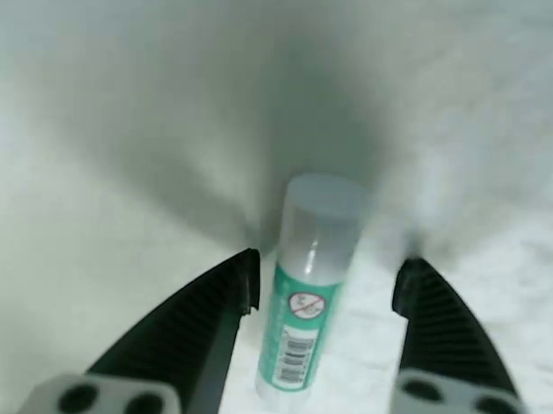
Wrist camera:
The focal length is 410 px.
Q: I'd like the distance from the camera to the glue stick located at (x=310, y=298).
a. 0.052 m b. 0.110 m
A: b
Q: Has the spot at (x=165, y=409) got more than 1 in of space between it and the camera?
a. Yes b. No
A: a
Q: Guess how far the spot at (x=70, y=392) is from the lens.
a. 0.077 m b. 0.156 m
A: a
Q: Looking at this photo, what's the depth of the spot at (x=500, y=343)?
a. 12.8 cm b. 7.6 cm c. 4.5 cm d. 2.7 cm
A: a
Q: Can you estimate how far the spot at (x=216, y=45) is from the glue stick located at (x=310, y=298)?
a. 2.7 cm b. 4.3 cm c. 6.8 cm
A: c
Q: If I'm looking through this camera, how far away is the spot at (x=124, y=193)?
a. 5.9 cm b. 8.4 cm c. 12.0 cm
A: c
